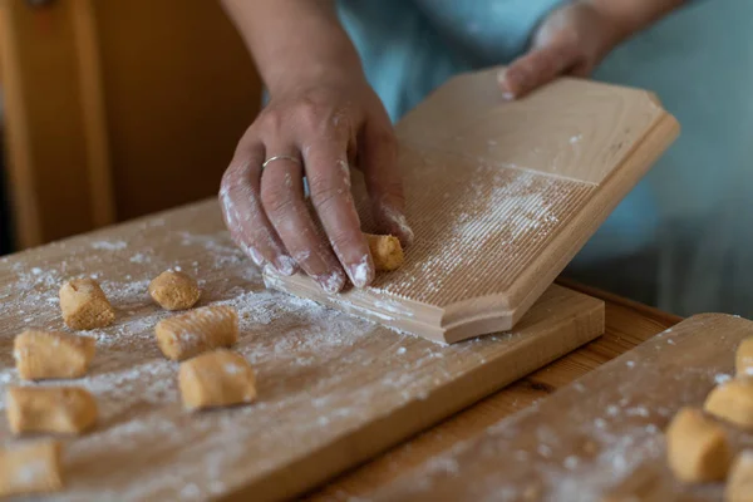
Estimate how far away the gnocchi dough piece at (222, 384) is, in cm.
48.8
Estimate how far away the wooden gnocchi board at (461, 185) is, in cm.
59.4
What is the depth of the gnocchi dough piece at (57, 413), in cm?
47.4
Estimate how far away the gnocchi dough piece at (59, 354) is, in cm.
50.8
